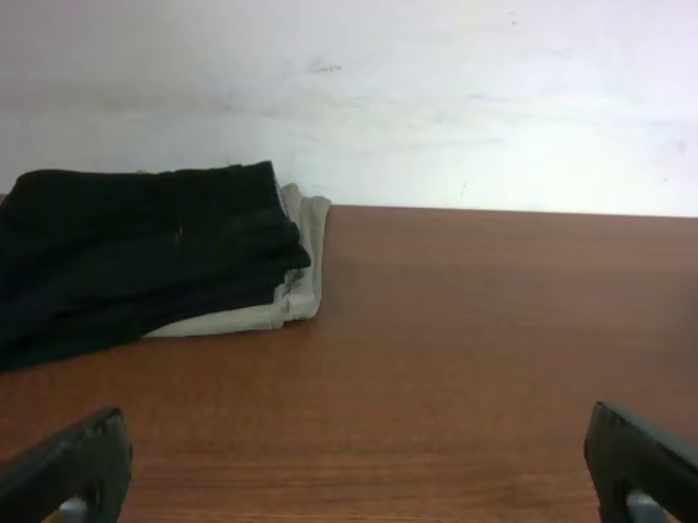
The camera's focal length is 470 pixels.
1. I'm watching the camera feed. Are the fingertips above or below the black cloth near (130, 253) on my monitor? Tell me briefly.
In the picture, the fingertips are below the black cloth near (130, 253).
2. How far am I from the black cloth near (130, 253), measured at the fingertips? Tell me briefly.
369 mm from the fingertips.
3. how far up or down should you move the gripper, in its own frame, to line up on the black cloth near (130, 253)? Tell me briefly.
It's 98 mm down in the gripper's frame.
